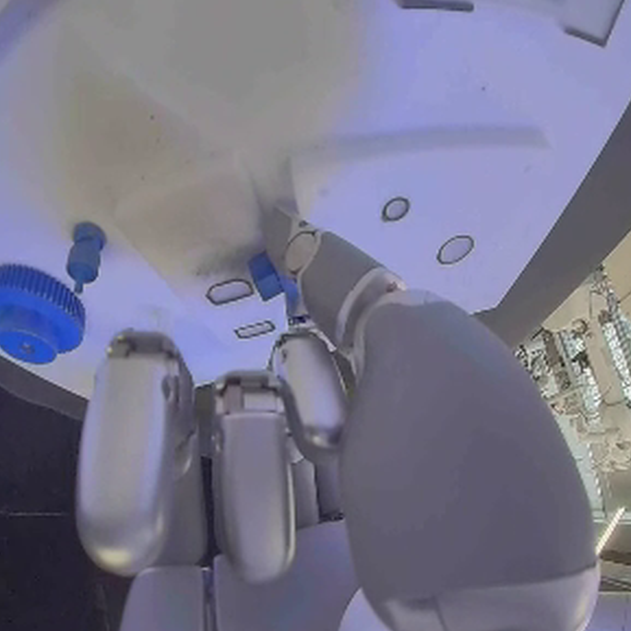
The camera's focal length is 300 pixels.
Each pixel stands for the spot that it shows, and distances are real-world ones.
How far apart, point to point, are the point at 383,241 and the point at 385,40?
3.0 in

Determine the distance from the point at 453,230 to the point at 315,53.
3.9 in

Which has the larger distance to the camera, the point at 431,225 or the point at 169,177?
the point at 431,225

Tell me how far into the scene the point at 383,241 sits, measured from the camera.
5.4 in

How far away does the point at 453,230 sit from the point where this was shot?
5.4 in

Find the distance between the point at 315,53 and the camera.
3.0 in

